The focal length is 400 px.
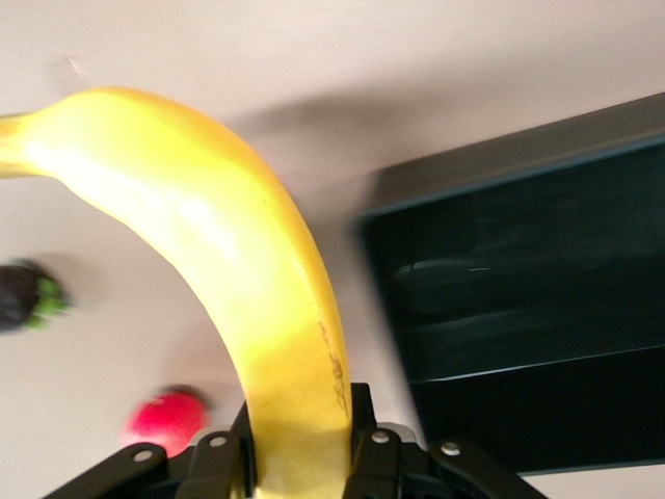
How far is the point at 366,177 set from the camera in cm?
30.8

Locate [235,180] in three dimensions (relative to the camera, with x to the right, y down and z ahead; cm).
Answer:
(-2.6, -1.9, 10.2)

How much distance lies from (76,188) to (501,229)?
289 mm

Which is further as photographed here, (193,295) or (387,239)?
(193,295)

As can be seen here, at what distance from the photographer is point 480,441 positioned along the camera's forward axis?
330 millimetres

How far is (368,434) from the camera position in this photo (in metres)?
0.118

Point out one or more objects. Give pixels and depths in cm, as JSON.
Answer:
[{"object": "red fruit", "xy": [165, 417], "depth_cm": 39.3}, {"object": "yellow banana", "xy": [239, 271], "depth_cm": 10.5}]

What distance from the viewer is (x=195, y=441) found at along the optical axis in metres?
0.124

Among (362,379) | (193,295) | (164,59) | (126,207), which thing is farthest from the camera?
(362,379)

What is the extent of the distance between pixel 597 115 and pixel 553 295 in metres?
0.147

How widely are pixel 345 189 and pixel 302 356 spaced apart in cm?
21.7

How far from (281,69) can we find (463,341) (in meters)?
0.276

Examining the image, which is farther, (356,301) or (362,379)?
(362,379)

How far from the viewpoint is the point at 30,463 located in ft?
1.758

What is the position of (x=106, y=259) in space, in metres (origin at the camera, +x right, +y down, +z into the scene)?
(-0.210, 0.005, 0.367)

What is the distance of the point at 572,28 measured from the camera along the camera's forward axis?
25.0cm

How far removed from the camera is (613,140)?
19.6 centimetres

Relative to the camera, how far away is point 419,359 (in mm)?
384
